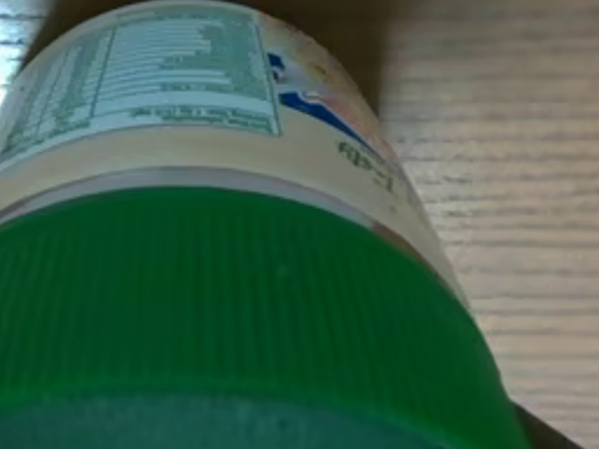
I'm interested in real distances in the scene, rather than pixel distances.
The vector from pixel <572, 293> to pixel <300, 183> has a length of 10.4 centimeters.
The estimated depth of pixel <590, 328> from the camera is 16.5 centimeters.
Pixel <87, 192> lies at roughly 6.7 centimeters from the camera.
